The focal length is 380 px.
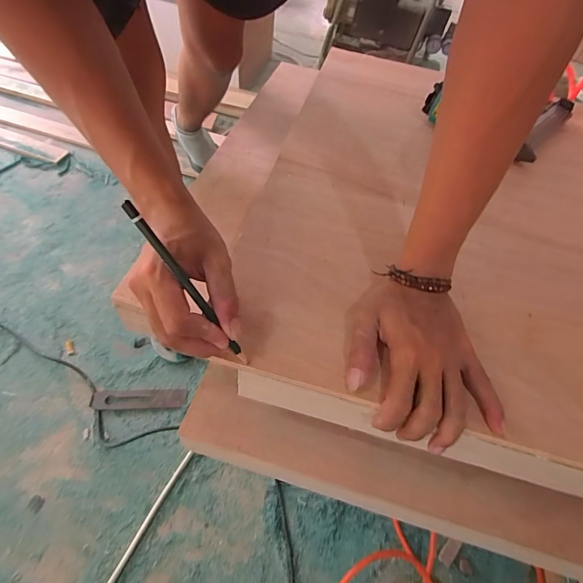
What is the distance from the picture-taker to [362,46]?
1459 mm

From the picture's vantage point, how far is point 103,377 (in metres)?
0.791

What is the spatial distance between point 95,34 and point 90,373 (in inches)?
26.22

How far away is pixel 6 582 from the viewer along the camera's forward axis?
1.907 feet

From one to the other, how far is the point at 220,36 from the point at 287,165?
0.291 metres

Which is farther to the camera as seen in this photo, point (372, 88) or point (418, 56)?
point (418, 56)

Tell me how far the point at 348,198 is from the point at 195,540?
23.49 inches

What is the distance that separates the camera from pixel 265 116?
0.713 metres

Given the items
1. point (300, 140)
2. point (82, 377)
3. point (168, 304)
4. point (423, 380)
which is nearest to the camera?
point (168, 304)

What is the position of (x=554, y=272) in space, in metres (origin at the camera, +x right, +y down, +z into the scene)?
(0.309, -0.022, 0.452)

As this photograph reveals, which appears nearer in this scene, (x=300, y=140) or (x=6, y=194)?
(x=300, y=140)

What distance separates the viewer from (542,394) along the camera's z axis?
342 mm

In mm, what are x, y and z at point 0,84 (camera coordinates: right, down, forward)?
(-1058, -751, 1394)

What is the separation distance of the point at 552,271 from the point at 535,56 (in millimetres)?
308

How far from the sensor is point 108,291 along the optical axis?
91.7 centimetres

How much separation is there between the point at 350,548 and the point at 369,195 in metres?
0.576

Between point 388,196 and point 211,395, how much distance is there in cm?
33.5

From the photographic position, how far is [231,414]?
0.455 metres

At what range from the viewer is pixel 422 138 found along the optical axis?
0.598m

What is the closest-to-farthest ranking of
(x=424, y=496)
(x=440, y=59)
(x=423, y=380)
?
(x=423, y=380)
(x=424, y=496)
(x=440, y=59)

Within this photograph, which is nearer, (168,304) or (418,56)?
(168,304)

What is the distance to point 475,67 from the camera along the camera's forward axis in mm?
243

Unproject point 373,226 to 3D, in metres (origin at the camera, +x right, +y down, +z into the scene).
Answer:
(0.098, -0.078, 0.456)
